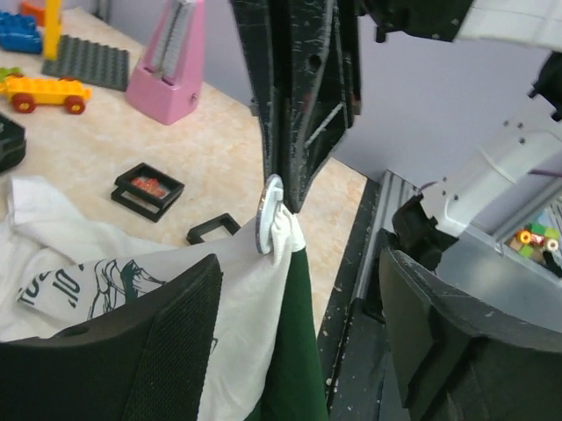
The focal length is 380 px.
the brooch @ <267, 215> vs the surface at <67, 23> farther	the surface at <67, 23>
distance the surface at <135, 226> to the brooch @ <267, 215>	14 in
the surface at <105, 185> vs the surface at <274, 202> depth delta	13 in
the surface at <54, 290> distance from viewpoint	15 in
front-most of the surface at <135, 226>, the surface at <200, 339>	the surface at <200, 339>
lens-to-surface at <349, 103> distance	10 in
